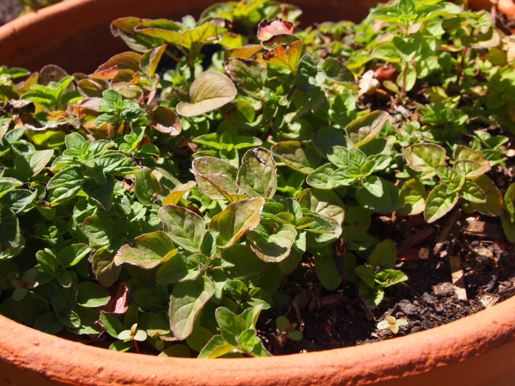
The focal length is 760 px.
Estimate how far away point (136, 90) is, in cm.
32.1
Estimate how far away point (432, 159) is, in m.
0.299
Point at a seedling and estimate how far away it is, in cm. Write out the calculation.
Pixel: (392, 323)
Edges: (377, 324), (407, 322)
Size in pixels = √((407 − 377)² + (324 − 322)²) = 30 px
Real size ≈ 1.1 cm
Distance = focal length × real size ÷ size in pixels = 760 × 1.1 ÷ 30 = 27.9 cm
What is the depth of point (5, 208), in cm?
26.1
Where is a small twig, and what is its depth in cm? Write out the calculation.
Pixel: (446, 231)
Edges: (434, 255), (459, 208)
Size in pixels = √((459 − 434)² + (255 − 208)²) = 53 px
Real size ≈ 2.2 cm
Distance = focal length × real size ÷ size in pixels = 760 × 2.2 ÷ 53 = 31.5 cm
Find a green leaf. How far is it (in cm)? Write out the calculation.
Pixel: (188, 304)
Edges: (173, 334), (202, 276)
Size in pixels = √((202 − 173)² + (334 − 276)²) = 65 px
Real size ≈ 2.1 cm
Distance = focal length × real size ÷ size in pixels = 760 × 2.1 ÷ 65 = 24.6 cm
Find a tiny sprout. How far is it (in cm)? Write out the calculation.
Pixel: (24, 284)
Edges: (12, 298), (35, 270)
Size in pixels = √((35 − 12)² + (298 − 270)²) = 36 px
Real size ≈ 1.3 cm
Distance = focal length × real size ÷ size in pixels = 760 × 1.3 ÷ 36 = 27.4 cm
